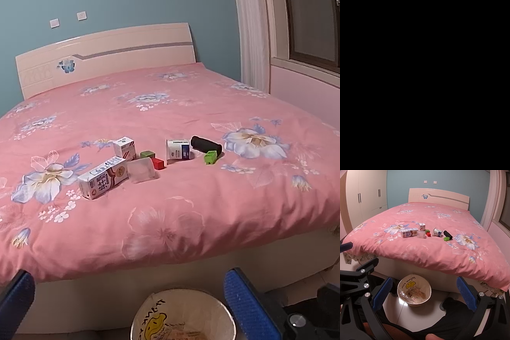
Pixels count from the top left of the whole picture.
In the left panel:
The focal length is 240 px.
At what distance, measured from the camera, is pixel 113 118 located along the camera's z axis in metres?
0.983

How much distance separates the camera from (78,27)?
1.933 metres

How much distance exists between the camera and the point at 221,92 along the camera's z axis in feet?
4.052

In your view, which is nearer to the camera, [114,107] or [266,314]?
[266,314]

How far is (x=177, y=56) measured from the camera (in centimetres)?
227.4

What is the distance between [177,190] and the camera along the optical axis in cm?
46.9

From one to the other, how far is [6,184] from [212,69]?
2387 mm

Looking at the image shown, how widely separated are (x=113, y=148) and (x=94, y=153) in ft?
0.197

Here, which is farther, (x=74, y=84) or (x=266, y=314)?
(x=74, y=84)

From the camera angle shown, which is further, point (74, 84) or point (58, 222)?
point (74, 84)

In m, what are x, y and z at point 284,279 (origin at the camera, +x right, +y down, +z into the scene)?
(0.449, 0.380, 0.745)

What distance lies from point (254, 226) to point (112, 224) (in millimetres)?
268

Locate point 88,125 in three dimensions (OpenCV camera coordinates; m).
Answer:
(-0.333, -0.195, 0.945)

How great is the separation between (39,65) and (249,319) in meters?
2.551

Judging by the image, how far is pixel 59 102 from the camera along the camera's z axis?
59.67 inches

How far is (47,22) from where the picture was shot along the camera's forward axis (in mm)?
1812

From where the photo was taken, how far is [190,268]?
1.829ft
